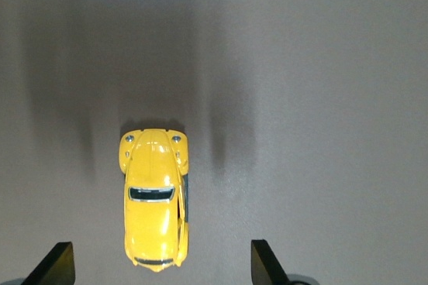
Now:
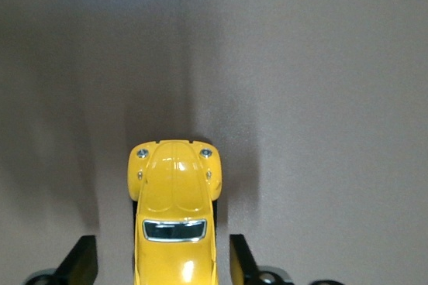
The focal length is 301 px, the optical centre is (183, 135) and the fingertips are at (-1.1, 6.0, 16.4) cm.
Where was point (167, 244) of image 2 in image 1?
[145, 204]
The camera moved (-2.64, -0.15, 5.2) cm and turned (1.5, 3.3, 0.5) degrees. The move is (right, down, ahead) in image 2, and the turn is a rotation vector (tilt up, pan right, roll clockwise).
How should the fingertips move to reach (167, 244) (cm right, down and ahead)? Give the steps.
Match in image 1: (145, 204)
Lens distortion: small
Corrected for the turn = (145, 204) rotated by (-1.5, -3.3, -0.5) degrees = (128, 213)
Shift in x = 128 − 167 = -39 px
Pixels from centre = 128 − 183 = -55 px
Depth = (focal length × move right − pixels from centre × move ahead) / shift = (301 × (-2.64) − (-55) × 5.2) / (-39) = (-794.64 − (-286)) / (-39) = -508.64 / (-39) = 13.0 cm
Right of the camera = (x − centre x) × depth / focal length = (167 − 183) × 13.0 / 301 = -0.7 cm
Down from the camera = (y − centre y) × depth / focal length = (244 − 135) × 13.0 / 301 = 4.7 cm
From the fingertips = (right, down, depth) − fingertips = (-0.7, 4.7, 13.0) − (-1.1, 6.0, 16.4) = (0.4, -1.3, -3.4) cm
If I closed now, would that point be between the fingertips? maybe
